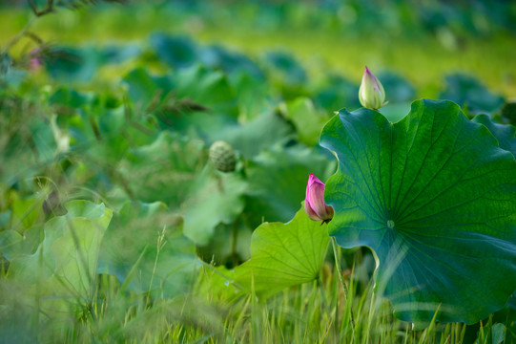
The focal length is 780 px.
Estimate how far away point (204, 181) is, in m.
2.222
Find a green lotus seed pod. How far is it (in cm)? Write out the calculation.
Location: (222, 156)
Endpoints: (215, 141), (230, 171)
Apparent size = √((230 − 215)² + (171 − 141)²) = 34 px
Physical size ≈ 8.9 cm
Depth = focal length × physical size / apparent size = 780 × 8.9 / 34 = 204.2 cm
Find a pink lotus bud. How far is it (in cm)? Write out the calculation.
Location: (317, 201)
Endpoints: (310, 175), (322, 221)
Apparent size = √((322 − 310)² + (221 − 175)²) = 48 px
Physical size ≈ 9.9 cm
Depth = focal length × physical size / apparent size = 780 × 9.9 / 48 = 160.9 cm
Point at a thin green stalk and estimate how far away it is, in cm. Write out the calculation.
Location: (342, 279)
Endpoints: (332, 237), (354, 333)
Apparent size = √((354 − 332)² + (333 − 237)²) = 98 px
Physical size ≈ 19.9 cm
Depth = focal length × physical size / apparent size = 780 × 19.9 / 98 = 158.4 cm
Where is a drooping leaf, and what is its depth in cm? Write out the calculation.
Location: (65, 258)
Endpoints: (38, 306), (96, 204)
Apparent size = √((96 − 38)² + (306 − 204)²) = 117 px
Physical size ≈ 24.3 cm
Depth = focal length × physical size / apparent size = 780 × 24.3 / 117 = 162.0 cm
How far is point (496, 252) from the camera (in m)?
1.692
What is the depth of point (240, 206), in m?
2.087
